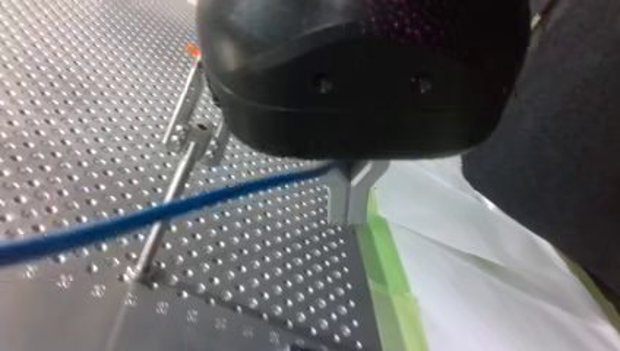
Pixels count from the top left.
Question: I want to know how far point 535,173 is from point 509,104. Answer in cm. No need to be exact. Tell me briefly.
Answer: Best guess: 14 cm.

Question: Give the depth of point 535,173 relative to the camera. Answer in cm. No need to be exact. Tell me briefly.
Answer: The camera is 78 cm from point 535,173.

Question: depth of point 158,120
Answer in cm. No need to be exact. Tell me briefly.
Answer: It's roughly 46 cm from the lens.

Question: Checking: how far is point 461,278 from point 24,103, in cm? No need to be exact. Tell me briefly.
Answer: My estimate is 47 cm.

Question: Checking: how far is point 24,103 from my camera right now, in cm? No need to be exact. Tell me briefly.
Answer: Looks like 38 cm.

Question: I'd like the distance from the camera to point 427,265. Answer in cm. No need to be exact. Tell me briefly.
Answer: The depth is 50 cm.

